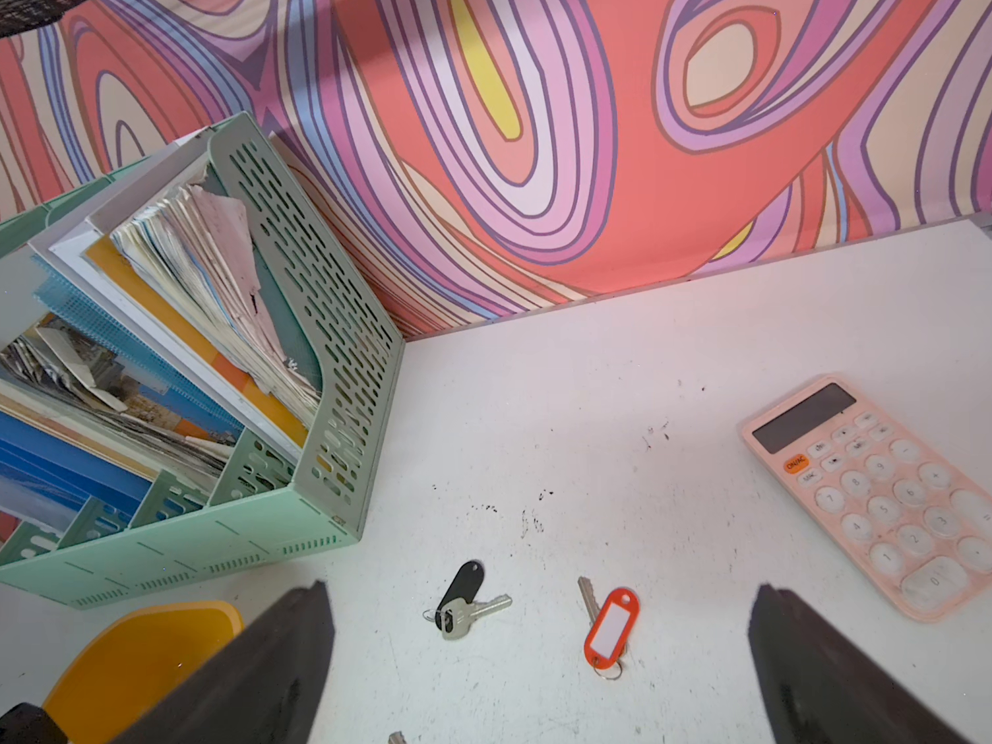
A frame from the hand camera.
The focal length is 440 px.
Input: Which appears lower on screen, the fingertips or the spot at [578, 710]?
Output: the spot at [578, 710]
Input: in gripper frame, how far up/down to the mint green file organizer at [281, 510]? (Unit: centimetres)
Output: down by 17.4
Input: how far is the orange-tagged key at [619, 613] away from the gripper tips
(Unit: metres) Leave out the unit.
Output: 0.231
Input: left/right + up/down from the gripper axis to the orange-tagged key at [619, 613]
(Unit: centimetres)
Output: right by 4.6, down by 18.3
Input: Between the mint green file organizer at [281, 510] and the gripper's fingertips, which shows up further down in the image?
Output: the gripper's fingertips
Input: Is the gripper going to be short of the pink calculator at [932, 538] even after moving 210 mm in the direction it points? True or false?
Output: false
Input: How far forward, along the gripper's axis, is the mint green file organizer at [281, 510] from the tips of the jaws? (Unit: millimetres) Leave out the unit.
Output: 209
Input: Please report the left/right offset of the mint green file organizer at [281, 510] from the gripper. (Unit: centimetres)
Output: left by 22.0
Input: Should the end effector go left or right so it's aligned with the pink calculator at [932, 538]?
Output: right
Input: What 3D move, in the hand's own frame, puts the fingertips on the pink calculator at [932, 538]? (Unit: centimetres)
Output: right by 22.7, down by 11.6, forward by 13.1
